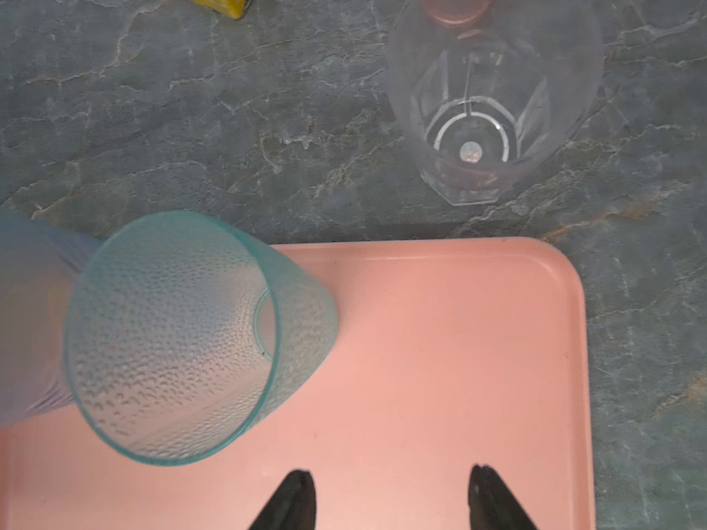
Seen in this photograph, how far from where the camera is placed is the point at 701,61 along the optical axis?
0.20 m

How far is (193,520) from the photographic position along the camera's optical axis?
9.63 inches

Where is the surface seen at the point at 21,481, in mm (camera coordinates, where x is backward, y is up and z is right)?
(-276, -140, -226)

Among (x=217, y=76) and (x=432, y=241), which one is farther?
(x=217, y=76)

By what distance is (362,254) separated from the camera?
0.23 m

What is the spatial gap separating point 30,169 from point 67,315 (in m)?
0.23

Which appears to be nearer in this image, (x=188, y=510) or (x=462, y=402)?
(x=462, y=402)

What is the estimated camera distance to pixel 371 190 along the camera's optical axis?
9.50 inches

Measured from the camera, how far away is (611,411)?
0.20 m

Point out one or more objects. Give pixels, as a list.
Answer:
- clear glass [485, 90]
- teal tumbler [192, 335]

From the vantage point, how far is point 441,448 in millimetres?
213

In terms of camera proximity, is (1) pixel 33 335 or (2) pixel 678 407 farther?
(2) pixel 678 407

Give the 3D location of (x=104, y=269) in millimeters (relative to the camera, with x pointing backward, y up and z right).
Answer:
(-140, -2, -87)

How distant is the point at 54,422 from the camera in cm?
27.4

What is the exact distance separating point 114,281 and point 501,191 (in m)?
0.20

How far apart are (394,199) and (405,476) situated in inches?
6.25

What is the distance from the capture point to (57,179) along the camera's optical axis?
0.30m

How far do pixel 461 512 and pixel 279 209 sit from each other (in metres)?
0.21
